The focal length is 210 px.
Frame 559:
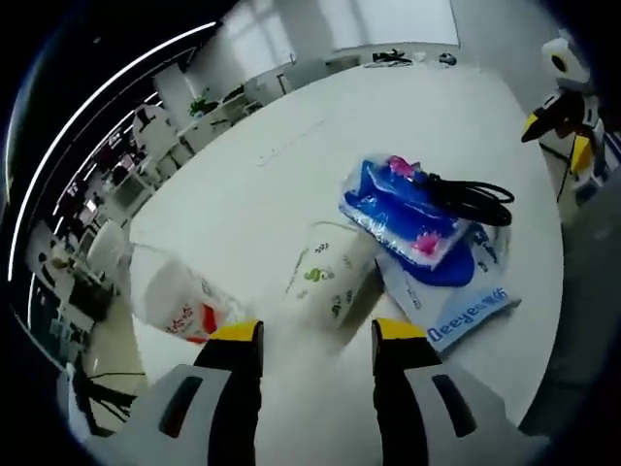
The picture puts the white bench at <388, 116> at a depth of 41.8 centimetres.
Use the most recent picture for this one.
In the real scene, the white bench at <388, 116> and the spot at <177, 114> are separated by 588.5 centimetres, point to point.
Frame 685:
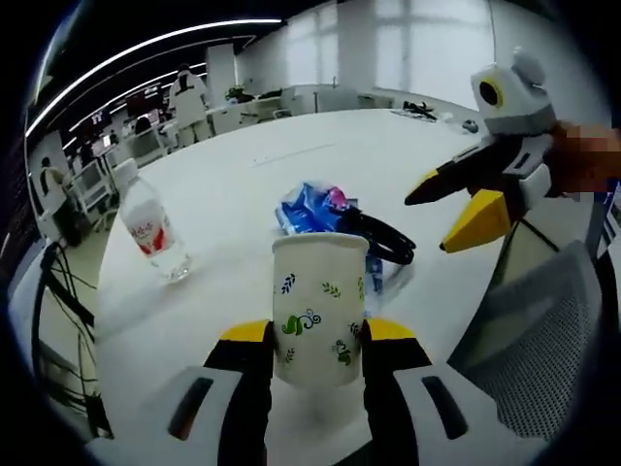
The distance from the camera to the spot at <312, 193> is 30.5 centimetres.
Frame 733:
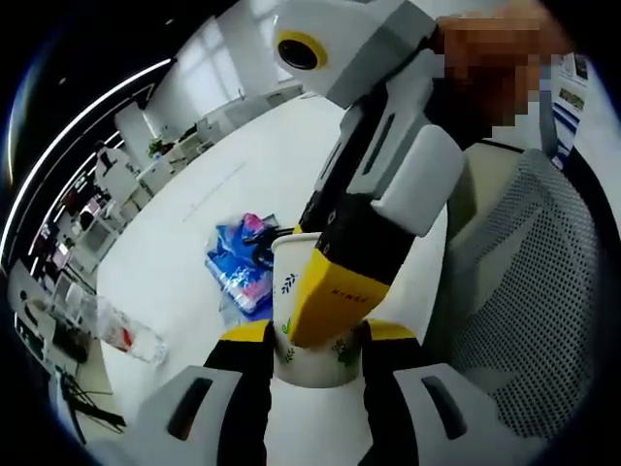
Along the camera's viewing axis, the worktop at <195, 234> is 40.1 centimetres out.
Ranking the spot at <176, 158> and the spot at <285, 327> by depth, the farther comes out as the spot at <176, 158>.
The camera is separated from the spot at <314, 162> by 45.8 centimetres.
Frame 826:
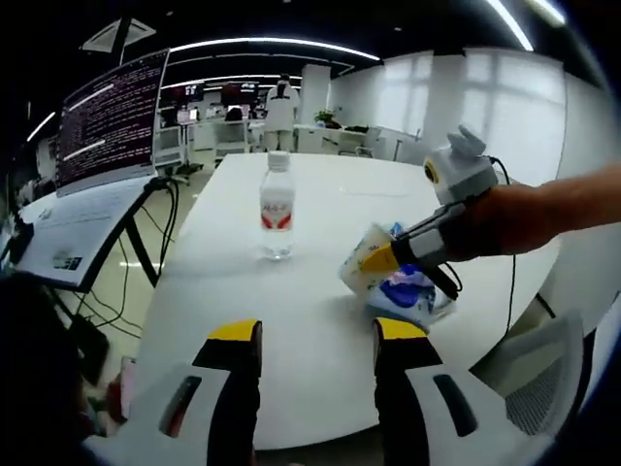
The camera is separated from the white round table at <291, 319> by 25.5 centimetres.
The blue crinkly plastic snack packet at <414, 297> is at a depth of 28.9 centimetres.
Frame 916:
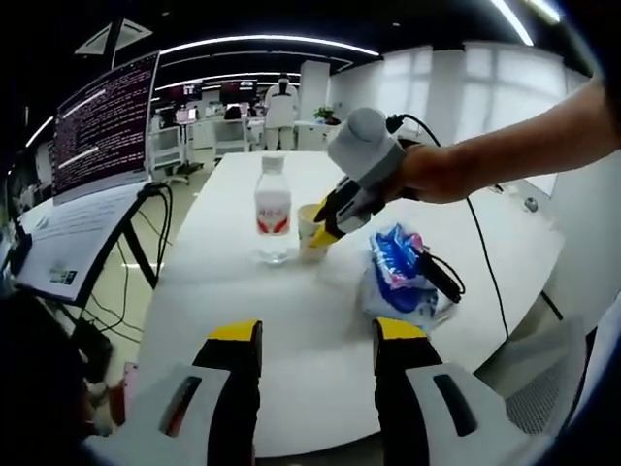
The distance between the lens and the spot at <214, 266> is 32.1 centimetres.
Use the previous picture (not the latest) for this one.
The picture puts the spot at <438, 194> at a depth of 20.0 centimetres.
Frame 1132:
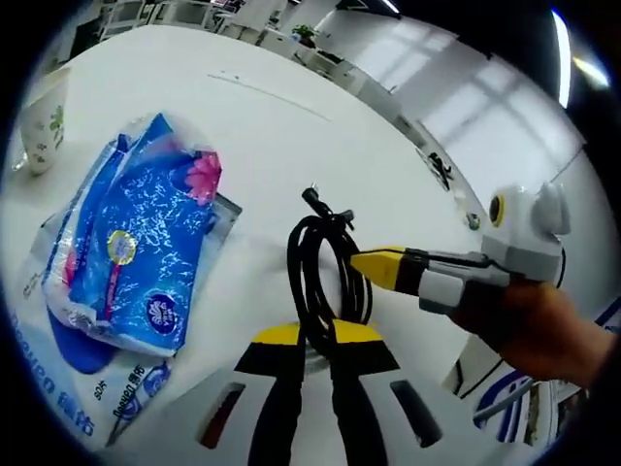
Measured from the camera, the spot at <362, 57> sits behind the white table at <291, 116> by 254.6 centimetres.
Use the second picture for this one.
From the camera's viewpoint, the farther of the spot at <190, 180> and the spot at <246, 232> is the spot at <190, 180>.
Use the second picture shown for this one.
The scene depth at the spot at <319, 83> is 300.2 centimetres.
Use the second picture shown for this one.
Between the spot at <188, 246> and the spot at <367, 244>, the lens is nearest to the spot at <367, 244>.
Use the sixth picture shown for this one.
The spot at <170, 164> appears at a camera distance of 10.8 centimetres.
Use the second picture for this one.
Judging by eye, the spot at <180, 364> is 15.5 centimetres from the camera.
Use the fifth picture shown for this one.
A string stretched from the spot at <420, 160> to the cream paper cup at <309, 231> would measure 19.5 centimetres.
